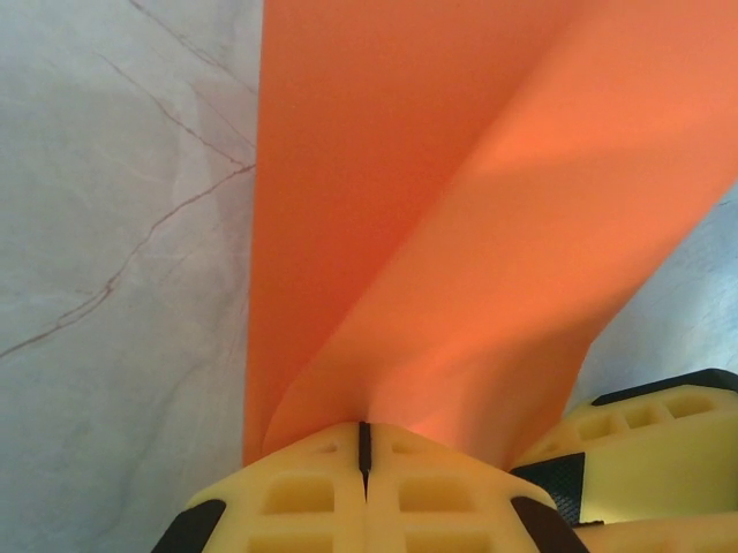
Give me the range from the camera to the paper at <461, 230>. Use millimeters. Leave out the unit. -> 94
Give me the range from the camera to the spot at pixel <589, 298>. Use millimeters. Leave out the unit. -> 128
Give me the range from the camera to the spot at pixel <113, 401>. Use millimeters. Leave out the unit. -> 68
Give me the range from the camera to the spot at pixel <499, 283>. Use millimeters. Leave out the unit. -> 103
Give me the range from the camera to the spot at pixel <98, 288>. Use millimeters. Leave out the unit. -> 64
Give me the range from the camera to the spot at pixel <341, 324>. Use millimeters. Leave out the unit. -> 85
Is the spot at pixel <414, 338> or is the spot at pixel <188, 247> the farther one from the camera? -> spot at pixel <414, 338>
